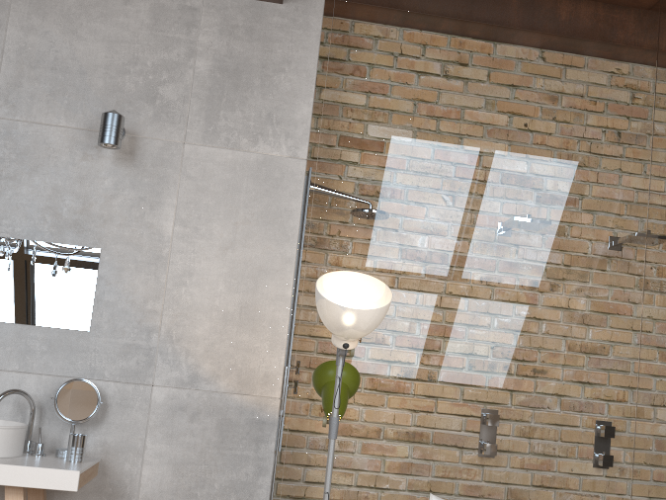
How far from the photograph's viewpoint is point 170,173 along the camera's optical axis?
13.4 feet

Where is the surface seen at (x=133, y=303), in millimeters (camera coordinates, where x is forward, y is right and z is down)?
(3986, -904, 245)

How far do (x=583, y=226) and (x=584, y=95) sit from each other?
56 centimetres

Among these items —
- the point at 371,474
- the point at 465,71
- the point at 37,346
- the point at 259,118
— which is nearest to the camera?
the point at 371,474

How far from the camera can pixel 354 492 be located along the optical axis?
11.0ft

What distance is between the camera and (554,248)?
3.60 metres

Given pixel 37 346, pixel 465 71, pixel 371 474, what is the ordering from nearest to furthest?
pixel 371 474 → pixel 465 71 → pixel 37 346

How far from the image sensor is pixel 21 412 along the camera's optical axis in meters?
3.86

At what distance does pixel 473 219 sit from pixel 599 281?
583 mm

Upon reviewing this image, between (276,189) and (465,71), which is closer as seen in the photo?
(465,71)

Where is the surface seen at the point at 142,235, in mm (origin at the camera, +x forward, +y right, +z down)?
(4035, -872, -65)

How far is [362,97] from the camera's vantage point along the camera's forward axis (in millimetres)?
3593

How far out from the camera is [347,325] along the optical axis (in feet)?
9.38

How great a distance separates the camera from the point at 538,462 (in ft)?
11.4

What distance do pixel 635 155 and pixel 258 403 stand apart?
1.98m

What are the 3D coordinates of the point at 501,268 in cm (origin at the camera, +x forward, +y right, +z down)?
(356, 69, 7)

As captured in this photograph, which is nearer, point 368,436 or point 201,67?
point 368,436

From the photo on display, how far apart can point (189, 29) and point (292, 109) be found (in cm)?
62

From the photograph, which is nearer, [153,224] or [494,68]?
[494,68]

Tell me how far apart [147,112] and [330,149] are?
41.6 inches

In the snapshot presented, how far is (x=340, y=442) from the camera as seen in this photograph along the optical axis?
3381mm

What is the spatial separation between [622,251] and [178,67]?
85.9 inches

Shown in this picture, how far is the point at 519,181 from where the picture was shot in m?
3.62
